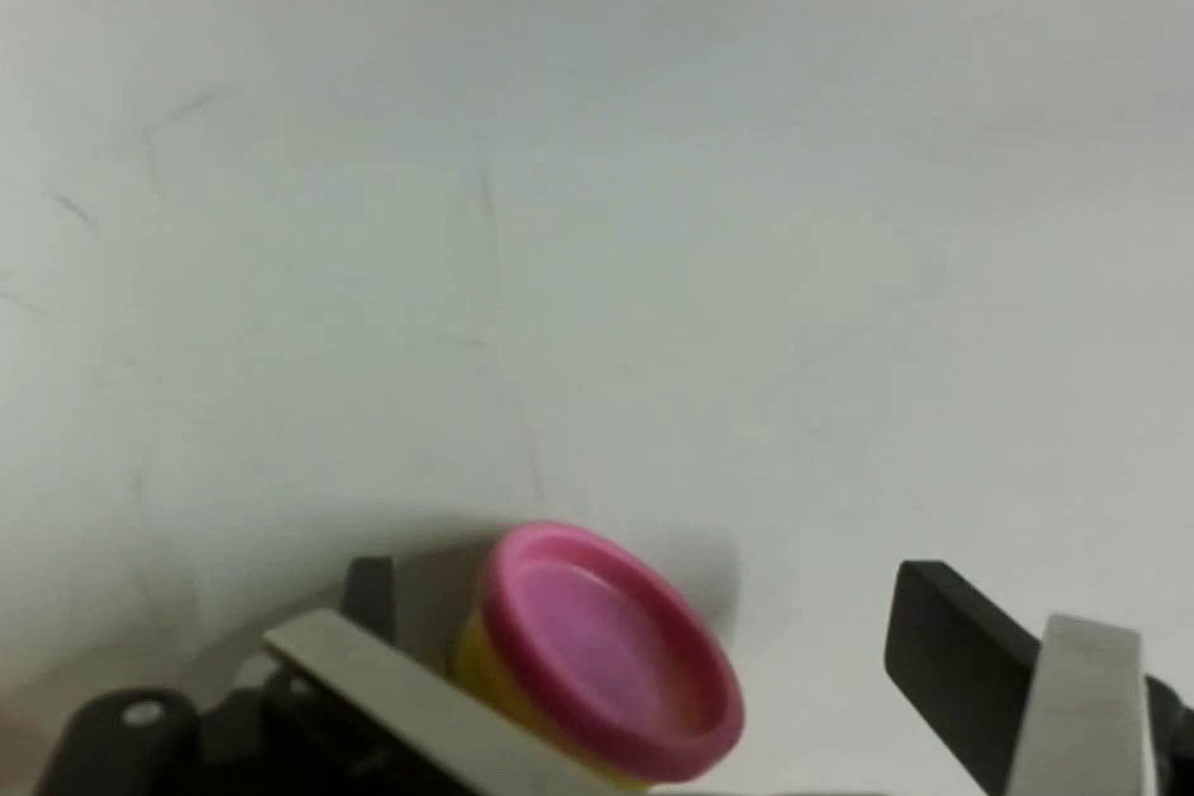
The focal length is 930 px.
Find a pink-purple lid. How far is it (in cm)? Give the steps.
Pixel: (610, 651)
Edge pixels: (498, 541), (717, 759)
Size in the image = sqrt((717 - 498)**2 + (759 - 541)**2) = 309 px
Real size ~ 5.4 cm
Distance = focal length * real size / size in the image = 930 * 5.4 / 309 = 16.3 cm
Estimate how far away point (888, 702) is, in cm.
19.9
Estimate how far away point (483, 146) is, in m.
0.173
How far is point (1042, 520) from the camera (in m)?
0.182
